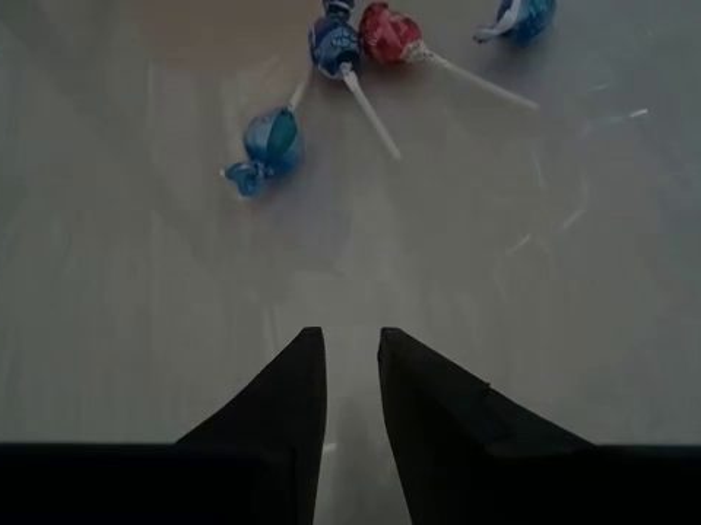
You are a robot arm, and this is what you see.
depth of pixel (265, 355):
14.1 centimeters
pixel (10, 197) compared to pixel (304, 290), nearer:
Pixel (304, 290)
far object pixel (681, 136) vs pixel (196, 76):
Pixel (196, 76)
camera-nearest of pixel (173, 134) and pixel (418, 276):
Pixel (418, 276)
